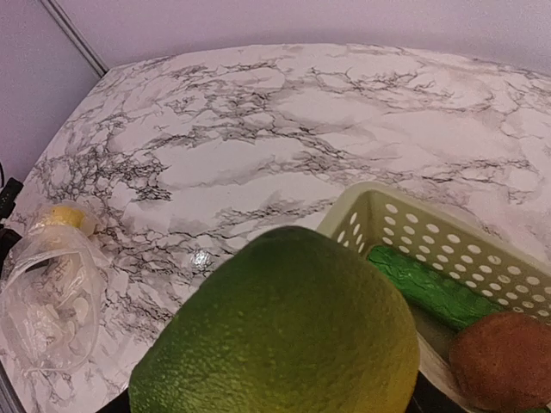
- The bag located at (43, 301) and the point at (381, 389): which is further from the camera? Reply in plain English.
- Looks like the bag located at (43, 301).
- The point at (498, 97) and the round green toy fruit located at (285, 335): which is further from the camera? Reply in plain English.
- Looks like the point at (498, 97).
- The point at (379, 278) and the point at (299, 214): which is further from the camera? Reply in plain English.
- Looks like the point at (299, 214).
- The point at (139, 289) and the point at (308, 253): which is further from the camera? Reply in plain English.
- Looks like the point at (139, 289).
